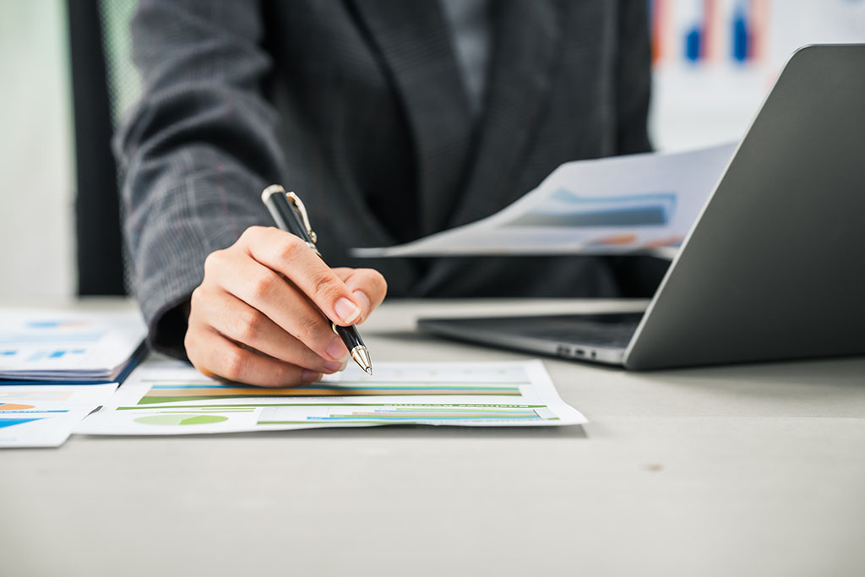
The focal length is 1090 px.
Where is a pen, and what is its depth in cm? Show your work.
Position in the image: (302, 229)
Edge pixels: (274, 184), (370, 372)
Apparent size = sqrt((370 - 274)**2 + (372 - 184)**2) = 211 px
Physical size ~ 13.9 cm
Depth = focal length * physical size / apparent size = 1090 * 13.9 / 211 = 71.8 cm
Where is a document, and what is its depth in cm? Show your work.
Position in the image: (334, 399)
Edge pixels: (75, 430), (573, 409)
Apparent size = sqrt((573 - 75)**2 + (430 - 409)**2) = 498 px
Physical size ~ 27.9 cm
Depth = focal length * physical size / apparent size = 1090 * 27.9 / 498 = 61.1 cm
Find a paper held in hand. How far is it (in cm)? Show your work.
Position in the image: (590, 209)
Edge pixels: (355, 253), (718, 178)
Apparent size = sqrt((718 - 355)**2 + (253 - 178)**2) = 371 px
Physical size ~ 24.6 cm
Depth = focal length * physical size / apparent size = 1090 * 24.6 / 371 = 72.3 cm
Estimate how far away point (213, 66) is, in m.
0.96
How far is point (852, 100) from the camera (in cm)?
60.4
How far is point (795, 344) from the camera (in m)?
0.72
